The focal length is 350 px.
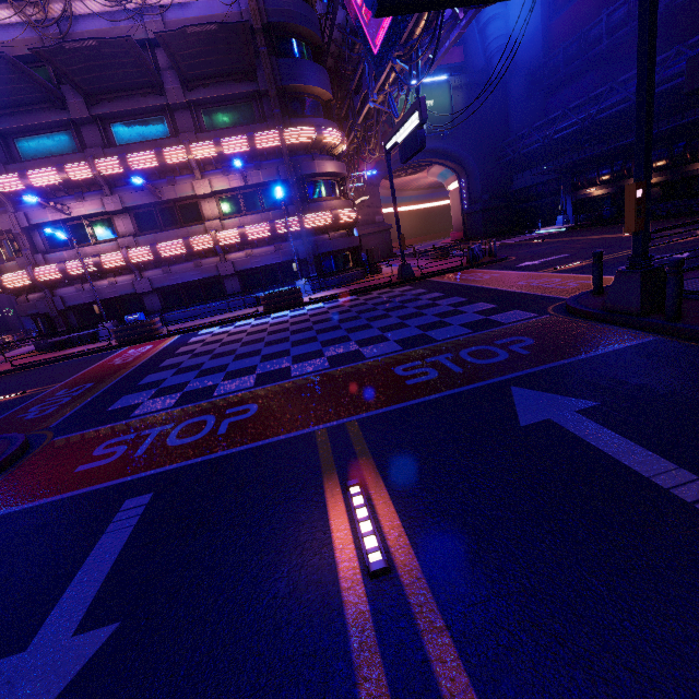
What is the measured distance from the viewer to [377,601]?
2.67m

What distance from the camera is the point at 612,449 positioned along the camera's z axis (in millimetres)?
3725

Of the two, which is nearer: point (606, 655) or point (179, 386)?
point (606, 655)

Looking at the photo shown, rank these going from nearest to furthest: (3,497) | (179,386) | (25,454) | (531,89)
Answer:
(3,497)
(25,454)
(179,386)
(531,89)

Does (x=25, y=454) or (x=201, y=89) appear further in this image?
(x=201, y=89)

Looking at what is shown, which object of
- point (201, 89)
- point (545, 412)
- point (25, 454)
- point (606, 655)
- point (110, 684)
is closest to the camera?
point (606, 655)

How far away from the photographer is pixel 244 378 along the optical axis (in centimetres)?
875

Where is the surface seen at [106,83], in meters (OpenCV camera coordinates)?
(-12.34, -13.51, 17.75)

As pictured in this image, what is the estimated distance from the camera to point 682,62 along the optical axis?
23500 mm

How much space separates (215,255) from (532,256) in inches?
740

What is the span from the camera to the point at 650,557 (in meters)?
2.57

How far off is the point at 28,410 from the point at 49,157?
17.1 m

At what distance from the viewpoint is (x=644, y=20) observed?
5.87 meters

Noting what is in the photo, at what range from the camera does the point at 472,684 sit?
2074 mm

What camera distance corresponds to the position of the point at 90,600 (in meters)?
3.21

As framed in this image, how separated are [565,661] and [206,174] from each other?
23835 millimetres

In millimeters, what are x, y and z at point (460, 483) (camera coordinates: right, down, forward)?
(1172, 1415, 3695)

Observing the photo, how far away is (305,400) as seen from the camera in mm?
6648

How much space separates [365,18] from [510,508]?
900 inches

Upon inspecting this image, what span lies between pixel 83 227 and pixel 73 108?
6022 mm

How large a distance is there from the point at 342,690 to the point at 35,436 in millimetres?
8896

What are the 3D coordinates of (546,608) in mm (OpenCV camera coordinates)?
(1343, 1767, 2381)

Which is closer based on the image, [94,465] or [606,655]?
[606,655]
